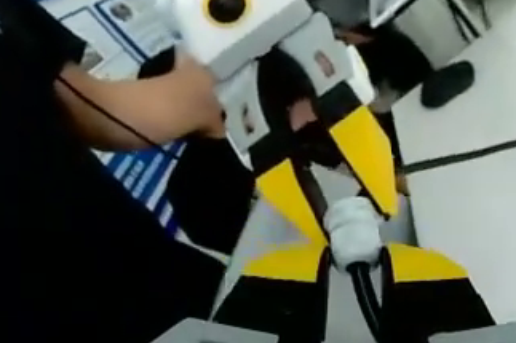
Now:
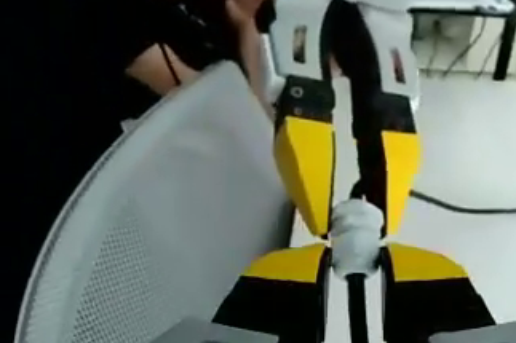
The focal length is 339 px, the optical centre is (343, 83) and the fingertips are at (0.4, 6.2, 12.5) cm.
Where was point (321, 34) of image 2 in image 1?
[259, 95]
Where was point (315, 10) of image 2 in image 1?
[248, 83]
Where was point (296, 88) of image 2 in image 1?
[254, 154]
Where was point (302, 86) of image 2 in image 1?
[256, 149]
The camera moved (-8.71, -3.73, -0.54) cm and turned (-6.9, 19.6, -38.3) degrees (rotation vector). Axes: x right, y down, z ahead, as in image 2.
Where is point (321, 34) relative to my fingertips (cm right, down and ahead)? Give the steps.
Same point in image 1: (259, 95)
Lens distortion: small
Corrected for the turn = (259, 95) rotated by (6.9, -19.6, 38.3) degrees = (154, -51)
Parallax in x = 154 − 321 = -167 px
Pixels from centre = 154 − 343 = -189 px
Depth = (focal length × move right − pixels from centre × move ahead) / parallax = (339 × (-8.71) − (-189) × (-0.54)) / (-167) = (-2952.69 − 102.06) / (-167) = -3054.75 / (-167) = 18.3 cm
Right of the camera = (x − centre x) × depth / focal length = (321 − 343) × 18.3 / 339 = -1.2 cm
Down from the camera = (y − centre y) × depth / focal length = (34 − 83) × 18.3 / 339 = -2.6 cm
Offset = (right, down, depth) − fingertips = (-1.2, -2.6, 18.3) − (0.4, 6.2, 12.5) = (-1.6, -8.8, 5.8) cm
Between the fingers? no
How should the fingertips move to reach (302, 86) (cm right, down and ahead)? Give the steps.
Same point in image 1: (256, 149)
Lens distortion: small
Corrected for the turn = (256, 149) rotated by (6.9, -19.6, 38.3) degrees = (111, -4)
Parallax in x = 111 − 302 = -191 px
Pixels from centre = 111 − 343 = -232 px
Depth = (focal length × move right − pixels from centre × move ahead) / parallax = (339 × (-8.71) − (-232) × (-0.54)) / (-191) = (-2952.69 − 125.28) / (-191) = -3077.97 / (-191) = 16.1 cm
Right of the camera = (x − centre x) × depth / focal length = (302 − 343) × 16.1 / 339 = -1.9 cm
Down from the camera = (y − centre y) × depth / focal length = (86 − 83) × 16.1 / 339 = 0.1 cm
Offset = (right, down, depth) − fingertips = (-1.9, 0.1, 16.1) − (0.4, 6.2, 12.5) = (-2.3, -6.1, 3.6) cm
Between the fingers? no
